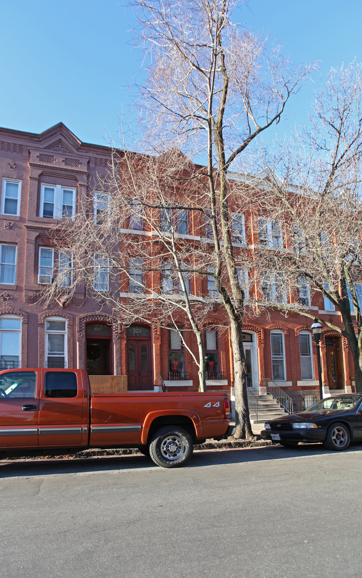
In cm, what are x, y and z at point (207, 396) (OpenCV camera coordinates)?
(54, 220, 912)

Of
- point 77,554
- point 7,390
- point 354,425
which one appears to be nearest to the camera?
point 77,554

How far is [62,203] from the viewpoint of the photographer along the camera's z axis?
19.0m

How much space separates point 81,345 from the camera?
58.7 feet

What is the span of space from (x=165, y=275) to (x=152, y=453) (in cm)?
1142

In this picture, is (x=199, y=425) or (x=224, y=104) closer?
(x=199, y=425)

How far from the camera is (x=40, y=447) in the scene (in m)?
8.05

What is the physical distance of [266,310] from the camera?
2116cm

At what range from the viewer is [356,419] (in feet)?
36.0

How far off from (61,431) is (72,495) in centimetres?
175

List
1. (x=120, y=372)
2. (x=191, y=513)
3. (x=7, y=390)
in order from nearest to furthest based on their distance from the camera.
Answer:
(x=191, y=513) < (x=7, y=390) < (x=120, y=372)

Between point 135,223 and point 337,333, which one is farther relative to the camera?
point 337,333

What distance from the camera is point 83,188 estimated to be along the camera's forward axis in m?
19.4

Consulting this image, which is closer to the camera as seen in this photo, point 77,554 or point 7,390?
point 77,554

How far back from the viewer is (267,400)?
2044 cm

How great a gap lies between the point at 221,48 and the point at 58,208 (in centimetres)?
932

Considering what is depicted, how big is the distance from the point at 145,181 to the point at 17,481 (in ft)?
29.9

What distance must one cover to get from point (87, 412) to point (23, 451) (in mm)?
1324

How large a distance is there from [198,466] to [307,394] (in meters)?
14.8

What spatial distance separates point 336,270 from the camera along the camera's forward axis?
15.6 m

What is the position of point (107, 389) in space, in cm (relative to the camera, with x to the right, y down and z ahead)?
(-180, 244, 1088)

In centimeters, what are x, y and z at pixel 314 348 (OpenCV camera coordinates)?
(706, 315, 2345)

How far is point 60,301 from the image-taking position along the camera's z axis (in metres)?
17.8
